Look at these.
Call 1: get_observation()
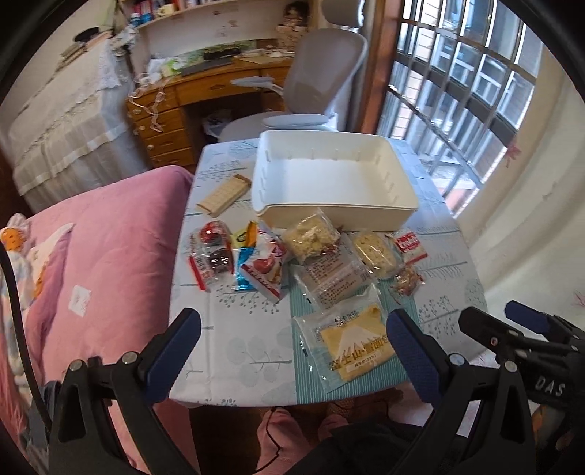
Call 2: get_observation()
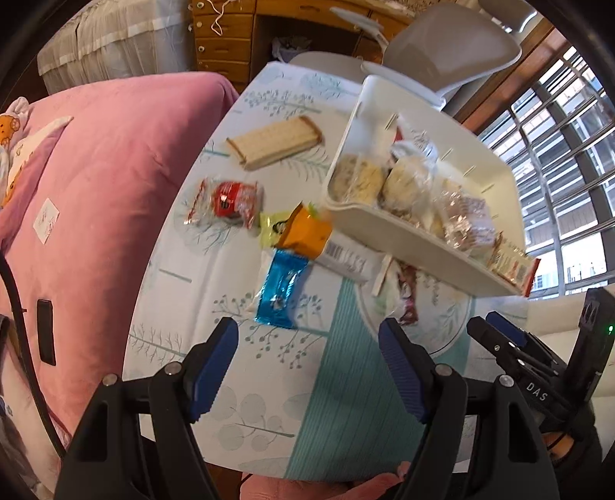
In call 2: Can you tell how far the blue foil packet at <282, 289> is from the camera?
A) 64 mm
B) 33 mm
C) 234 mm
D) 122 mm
C
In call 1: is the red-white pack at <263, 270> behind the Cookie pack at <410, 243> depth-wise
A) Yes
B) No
B
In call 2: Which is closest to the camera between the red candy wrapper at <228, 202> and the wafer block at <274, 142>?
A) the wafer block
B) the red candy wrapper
B
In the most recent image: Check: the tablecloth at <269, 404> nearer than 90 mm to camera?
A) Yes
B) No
B
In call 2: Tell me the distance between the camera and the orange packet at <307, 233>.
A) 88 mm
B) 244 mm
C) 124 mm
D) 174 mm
B
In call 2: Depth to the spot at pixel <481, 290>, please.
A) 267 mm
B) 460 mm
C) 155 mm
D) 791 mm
A
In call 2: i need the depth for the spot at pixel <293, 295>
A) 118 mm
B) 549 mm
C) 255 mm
C
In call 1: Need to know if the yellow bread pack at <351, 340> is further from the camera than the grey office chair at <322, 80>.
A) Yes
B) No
B
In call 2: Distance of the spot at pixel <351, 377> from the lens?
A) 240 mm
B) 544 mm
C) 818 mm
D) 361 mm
A
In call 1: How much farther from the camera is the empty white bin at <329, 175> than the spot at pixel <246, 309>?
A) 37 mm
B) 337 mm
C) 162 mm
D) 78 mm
C
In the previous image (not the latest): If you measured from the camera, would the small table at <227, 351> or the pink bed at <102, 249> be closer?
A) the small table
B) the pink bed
A
